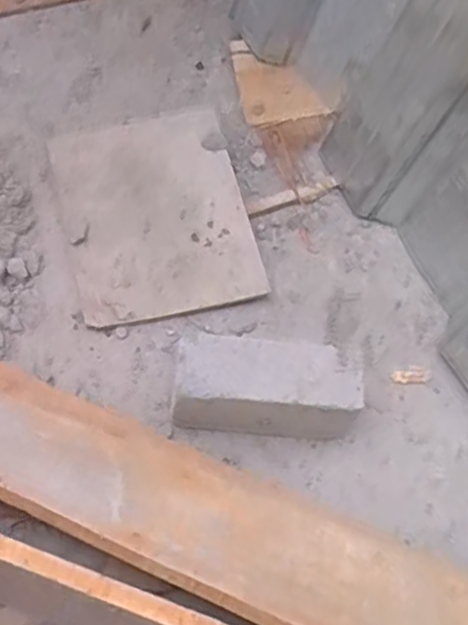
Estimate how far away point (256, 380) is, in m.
0.735
